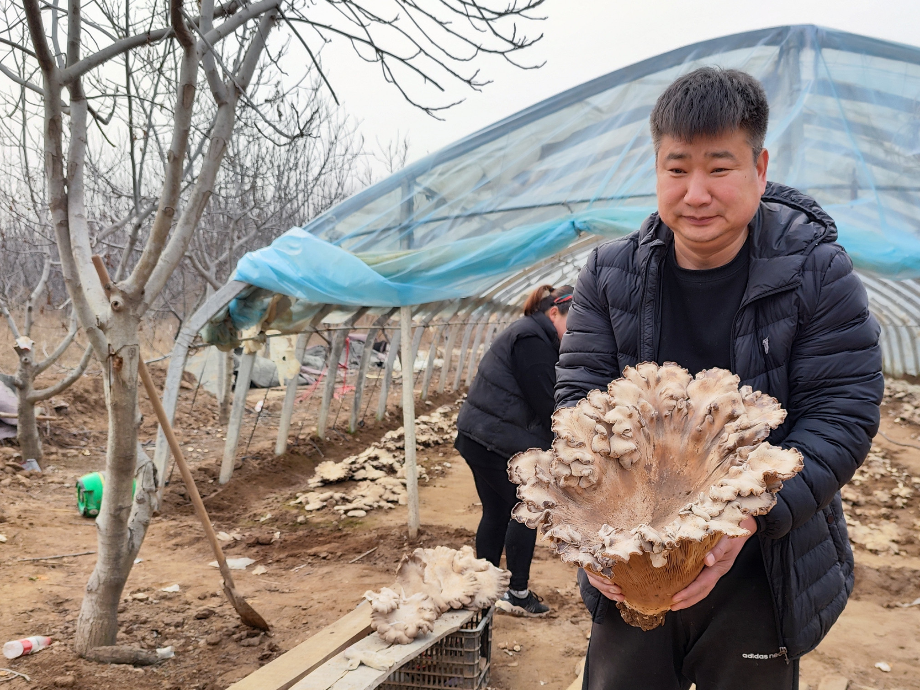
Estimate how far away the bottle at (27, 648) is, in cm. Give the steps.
Edge pixels: (2, 652), (53, 640)
Real size: about 20.7 cm
Size in the image = sqrt((53 - 2)^2 + (652 - 640)^2) = 52 px
Focal length: about 950 px
Distance from the camera = focal length * real size / size in the image = 950 * 20.7 / 52 = 378.2 cm
